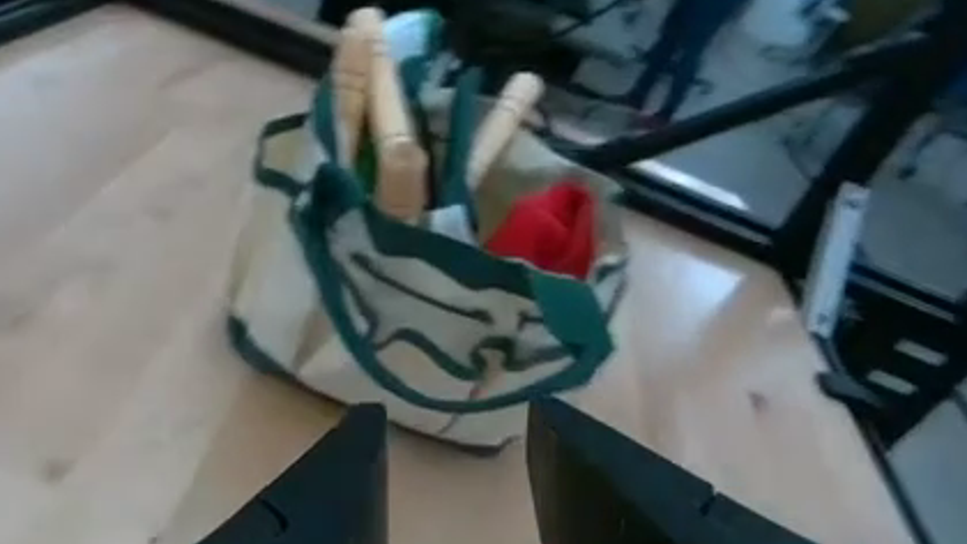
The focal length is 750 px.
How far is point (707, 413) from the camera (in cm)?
50.6
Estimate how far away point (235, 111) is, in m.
0.632
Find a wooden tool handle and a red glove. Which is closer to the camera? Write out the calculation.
Wooden tool handle: at (523, 91), depth ≈ 39.8 cm
Red glove: at (544, 233), depth ≈ 33.1 cm
Comparison: 33.1 < 39.8
Closer to the camera: red glove
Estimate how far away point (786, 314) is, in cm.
67.5
